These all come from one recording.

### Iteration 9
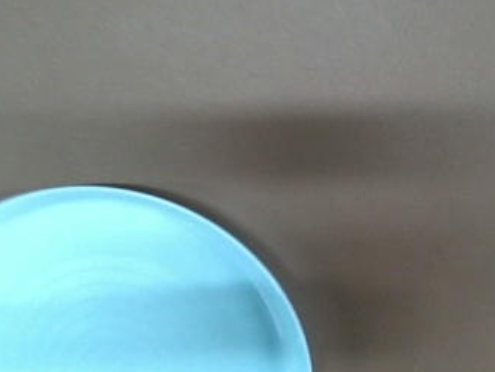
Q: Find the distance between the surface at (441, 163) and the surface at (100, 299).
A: Around 6.4 inches
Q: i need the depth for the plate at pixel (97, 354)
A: Around 10.8 inches

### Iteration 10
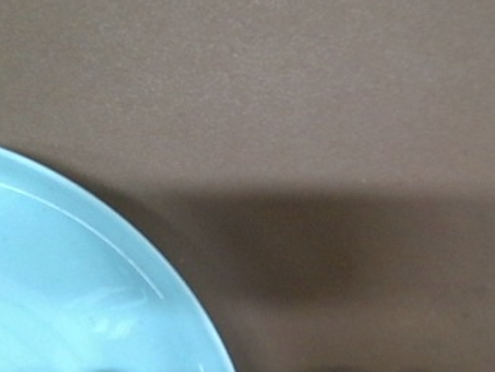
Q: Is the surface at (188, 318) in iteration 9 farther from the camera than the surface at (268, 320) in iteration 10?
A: Yes
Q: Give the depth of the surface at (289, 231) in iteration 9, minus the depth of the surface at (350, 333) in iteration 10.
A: 3.8 inches
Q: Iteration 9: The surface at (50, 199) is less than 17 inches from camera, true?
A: Yes
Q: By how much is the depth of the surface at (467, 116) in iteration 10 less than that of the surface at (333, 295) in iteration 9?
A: 4.3 inches
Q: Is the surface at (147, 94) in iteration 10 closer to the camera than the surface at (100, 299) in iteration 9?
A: Yes
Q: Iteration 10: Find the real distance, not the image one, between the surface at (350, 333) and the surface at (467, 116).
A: Around 2.6 inches
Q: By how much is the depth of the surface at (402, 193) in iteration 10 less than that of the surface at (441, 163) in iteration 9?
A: 3.5 inches
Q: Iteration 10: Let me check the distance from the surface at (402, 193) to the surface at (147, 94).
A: Around 2.9 inches
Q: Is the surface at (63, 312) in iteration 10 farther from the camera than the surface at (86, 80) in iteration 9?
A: No
